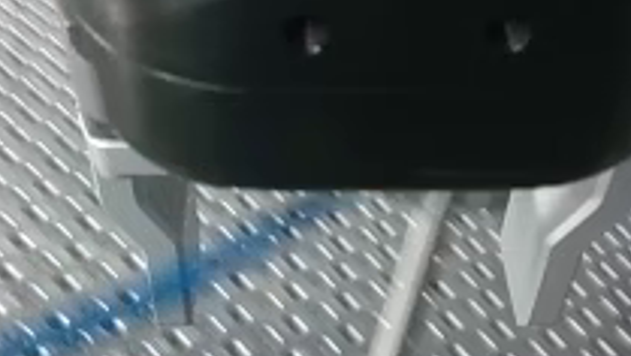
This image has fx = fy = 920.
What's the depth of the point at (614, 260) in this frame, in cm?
41.7 cm.
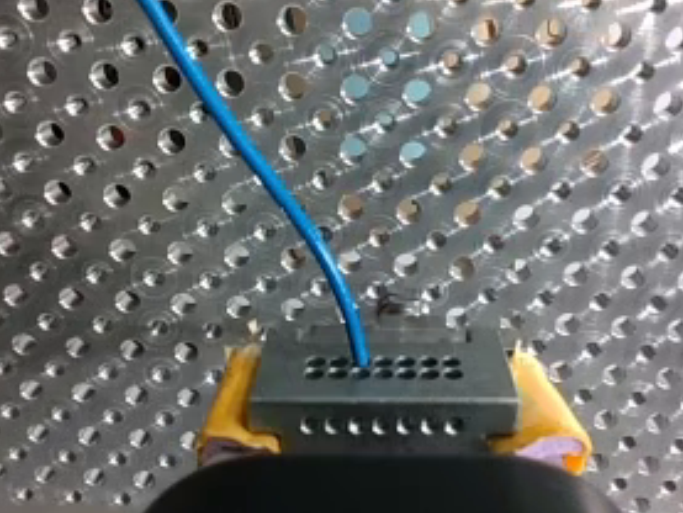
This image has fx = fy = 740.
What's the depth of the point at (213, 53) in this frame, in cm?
24.2 cm.
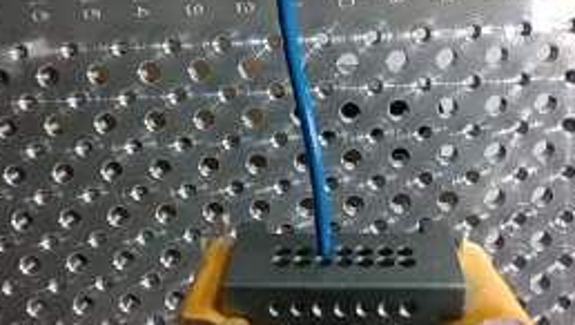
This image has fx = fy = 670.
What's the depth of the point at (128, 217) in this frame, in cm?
29.5 cm.
